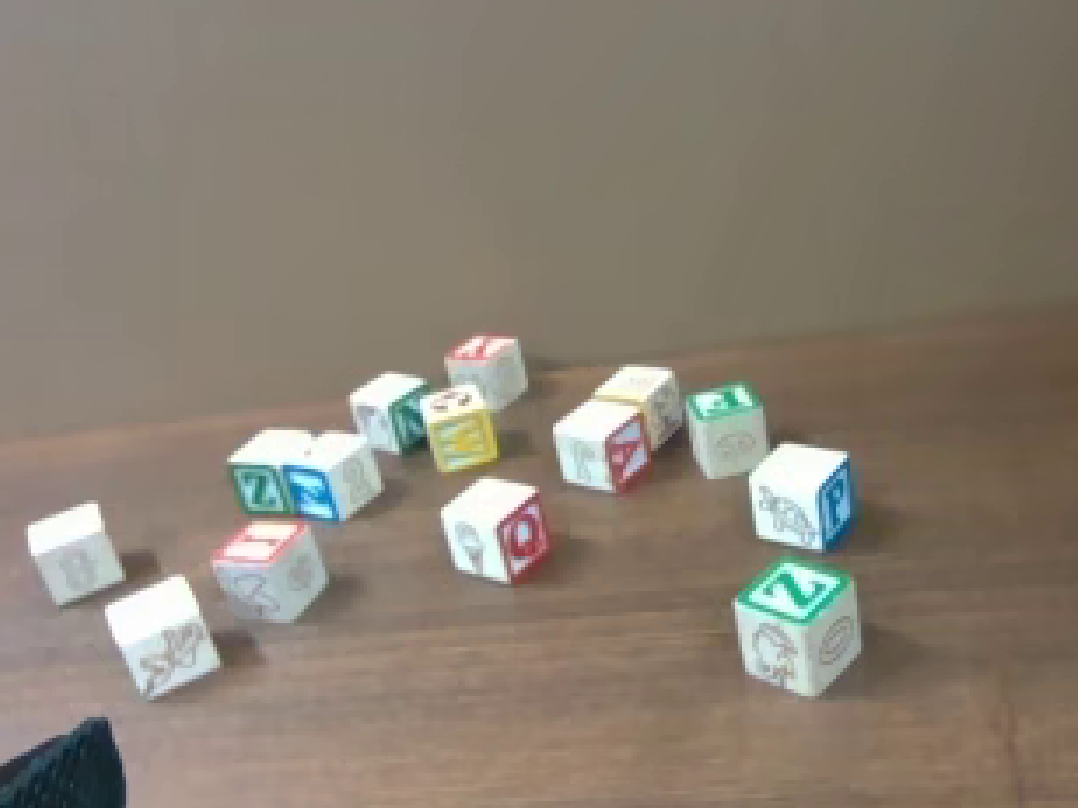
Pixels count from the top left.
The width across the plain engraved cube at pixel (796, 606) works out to 39 millimeters.
